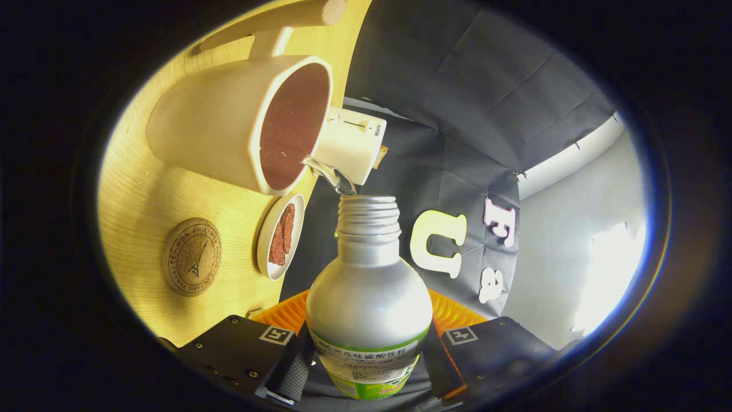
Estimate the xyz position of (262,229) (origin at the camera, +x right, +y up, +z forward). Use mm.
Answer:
(-164, -27, 247)

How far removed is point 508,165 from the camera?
1.08 metres

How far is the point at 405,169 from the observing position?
2.687 ft

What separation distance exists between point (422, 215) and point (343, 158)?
19.68 inches

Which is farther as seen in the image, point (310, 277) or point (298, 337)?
point (310, 277)

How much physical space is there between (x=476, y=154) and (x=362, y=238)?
1.25 m

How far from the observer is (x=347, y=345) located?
0.208ft

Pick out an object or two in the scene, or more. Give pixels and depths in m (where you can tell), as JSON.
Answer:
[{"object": "clear stream", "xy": [331, 174]}, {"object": "cup", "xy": [239, 123], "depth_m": 0.039}, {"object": "bottle", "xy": [369, 297], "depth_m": 0.071}, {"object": "coaster", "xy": [191, 256]}, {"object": "tabletop", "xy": [143, 201]}, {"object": "small dish", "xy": [269, 252]}]

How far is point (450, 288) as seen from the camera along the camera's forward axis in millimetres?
750

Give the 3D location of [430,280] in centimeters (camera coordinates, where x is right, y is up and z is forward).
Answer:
(25.3, -32.5, 72.7)

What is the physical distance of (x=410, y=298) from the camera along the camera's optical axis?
0.08m

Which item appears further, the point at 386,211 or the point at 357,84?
the point at 357,84

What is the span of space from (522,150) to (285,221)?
1531 mm

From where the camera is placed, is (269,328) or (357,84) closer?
(269,328)

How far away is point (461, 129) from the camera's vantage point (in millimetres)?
910

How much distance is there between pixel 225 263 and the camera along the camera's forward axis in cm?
16.5

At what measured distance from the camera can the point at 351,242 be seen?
8.1 centimetres

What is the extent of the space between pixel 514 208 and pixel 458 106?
0.87 metres
